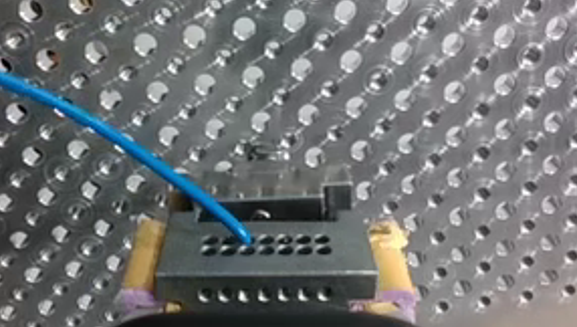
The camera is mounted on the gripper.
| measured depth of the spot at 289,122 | 25.3 cm. |
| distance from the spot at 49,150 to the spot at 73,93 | 2.9 cm. |
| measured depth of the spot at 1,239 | 27.5 cm. |
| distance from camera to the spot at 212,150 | 25.8 cm. |
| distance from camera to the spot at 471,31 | 24.1 cm. |
